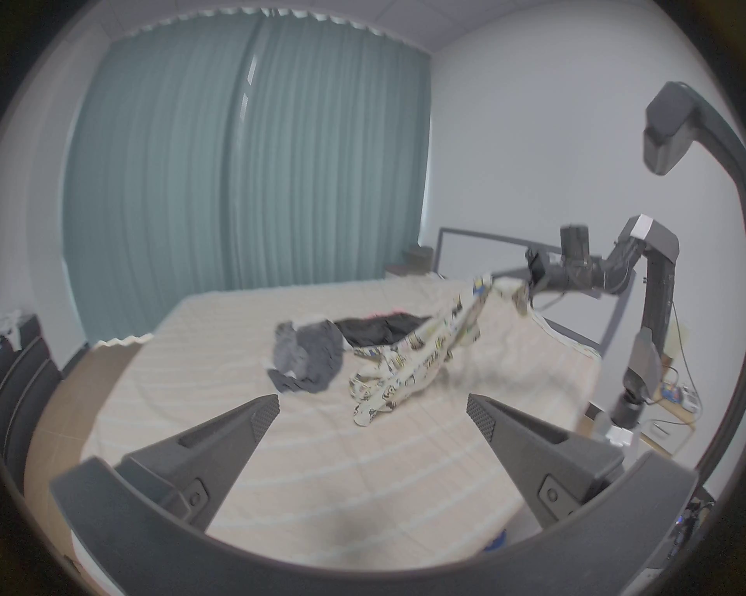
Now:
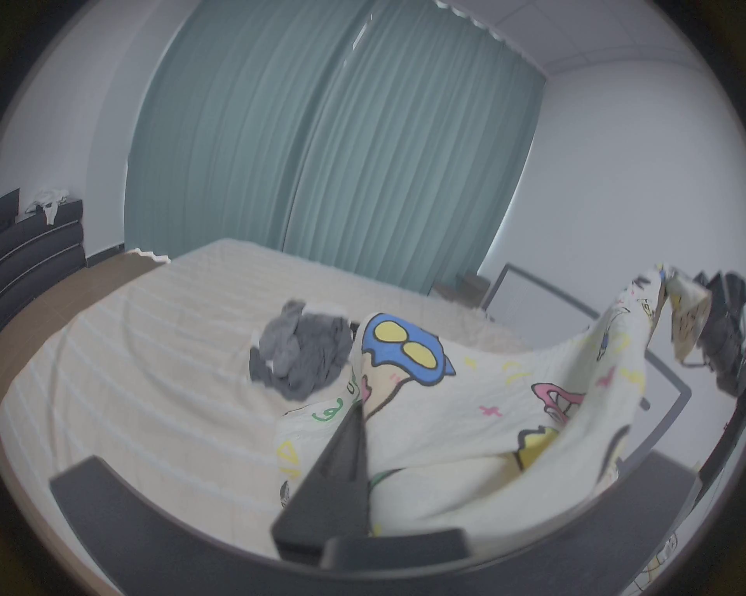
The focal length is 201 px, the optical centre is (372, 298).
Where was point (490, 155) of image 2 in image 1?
[396, 139]
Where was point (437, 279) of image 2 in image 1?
[386, 261]
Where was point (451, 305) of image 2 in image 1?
[406, 279]
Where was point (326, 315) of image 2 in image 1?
[313, 323]
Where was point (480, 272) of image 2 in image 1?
[421, 243]
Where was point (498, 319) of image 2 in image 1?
[449, 275]
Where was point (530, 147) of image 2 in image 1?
[430, 119]
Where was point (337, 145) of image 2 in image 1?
[258, 175]
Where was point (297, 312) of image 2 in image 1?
[290, 329]
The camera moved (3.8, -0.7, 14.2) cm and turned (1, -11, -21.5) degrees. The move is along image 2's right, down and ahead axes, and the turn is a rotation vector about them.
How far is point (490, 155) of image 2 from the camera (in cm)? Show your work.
Match in image 1: (396, 139)
Lens distortion: too large to triangulate
Depth by eye ≈ 128.4 cm
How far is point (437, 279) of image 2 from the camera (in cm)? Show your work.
Match in image 1: (386, 261)
Lens distortion: small
Without the rotation = (386, 261) rotated by (-1, 11, 21.5) degrees = (437, 279)
Parallax in x = 437 - 437 = 0 px, too small to triangulate
Depth by eye ≈ 177.1 cm
